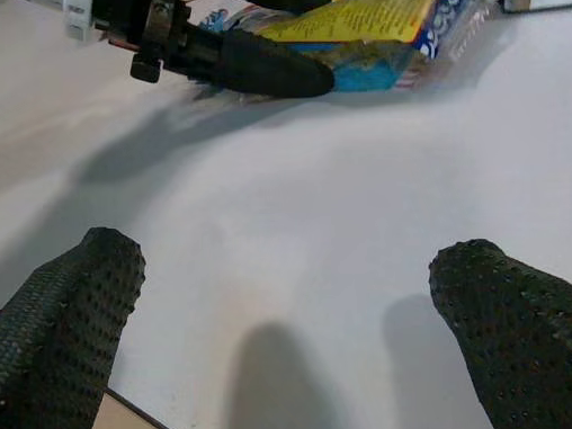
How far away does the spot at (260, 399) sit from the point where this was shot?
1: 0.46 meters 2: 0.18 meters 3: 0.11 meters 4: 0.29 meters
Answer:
3
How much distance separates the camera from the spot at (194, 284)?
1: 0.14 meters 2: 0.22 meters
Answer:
1
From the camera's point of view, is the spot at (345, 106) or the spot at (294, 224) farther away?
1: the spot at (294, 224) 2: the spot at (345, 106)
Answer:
2
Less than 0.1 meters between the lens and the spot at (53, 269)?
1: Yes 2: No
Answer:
1
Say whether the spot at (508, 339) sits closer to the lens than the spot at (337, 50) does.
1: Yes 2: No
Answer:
1
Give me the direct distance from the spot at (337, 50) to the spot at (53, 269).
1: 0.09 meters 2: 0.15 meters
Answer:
2
